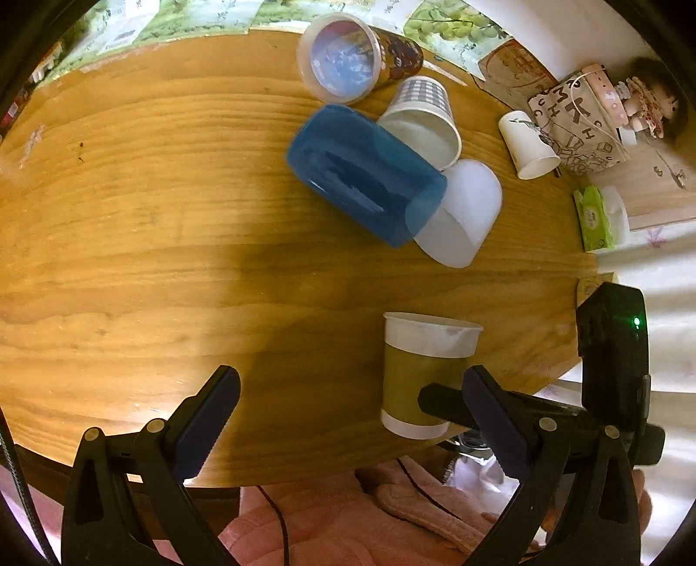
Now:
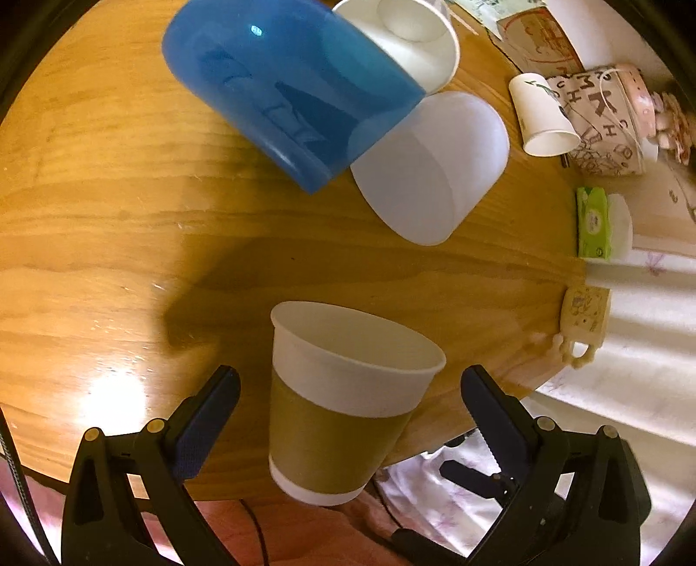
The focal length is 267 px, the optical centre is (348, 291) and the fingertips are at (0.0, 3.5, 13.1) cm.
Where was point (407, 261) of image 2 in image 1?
[447, 281]
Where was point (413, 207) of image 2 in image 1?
[447, 246]
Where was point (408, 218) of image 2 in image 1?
[444, 253]
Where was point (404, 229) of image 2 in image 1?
[443, 260]
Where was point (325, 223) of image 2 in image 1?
[391, 262]
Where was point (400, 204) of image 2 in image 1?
[438, 244]
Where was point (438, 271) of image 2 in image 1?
[468, 284]
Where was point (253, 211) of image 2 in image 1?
[345, 260]
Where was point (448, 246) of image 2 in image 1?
[473, 266]
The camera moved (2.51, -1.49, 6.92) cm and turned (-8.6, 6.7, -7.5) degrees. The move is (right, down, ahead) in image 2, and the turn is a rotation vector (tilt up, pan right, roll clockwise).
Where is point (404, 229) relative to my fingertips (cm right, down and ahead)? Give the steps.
Match in image 1: (443, 260)
Lens distortion: too large to triangulate
Depth ≈ 13.5 cm
Right of the camera = (x − centre x) × depth / focal length = (404 − 348) × 13.5 / 267 = 2.8 cm
Down from the camera = (y − centre y) × depth / focal length = (229 − 291) × 13.5 / 267 = -3.1 cm
From the fingertips = (right, down, depth) − fingertips = (2.8, -3.1, 13.5) − (0.0, 3.5, 13.1) = (2.8, -6.6, 0.4) cm
Between the fingers? no
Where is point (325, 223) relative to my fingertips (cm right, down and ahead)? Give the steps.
Match in image 1: (391, 262)
Lens distortion: small
Corrected for the turn = (391, 262) rotated by (8.6, -6.7, 7.5) degrees = (366, 225)
Disparity in x = 366 − 325 = 41 px
Pixels from centre = 366 − 348 = 18 px
Depth = (focal length × move right − pixels from centre × move ahead) / disparity = (267 × 2.51 − 18 × 6.92) / 41 = (670.17 − 124.56) / 41 = 545.61 / 41 = 13.3 cm
Right of the camera = (x − centre x) × depth / focal length = (325 − 348) × 13.3 / 267 = -1.1 cm
Down from the camera = (y − centre y) × depth / focal length = (223 − 291) × 13.3 / 267 = -3.4 cm
From the fingertips = (right, down, depth) − fingertips = (-1.1, -3.4, 13.3) − (0.0, 3.5, 13.1) = (-1.1, -6.9, 0.2) cm
Between the fingers? no
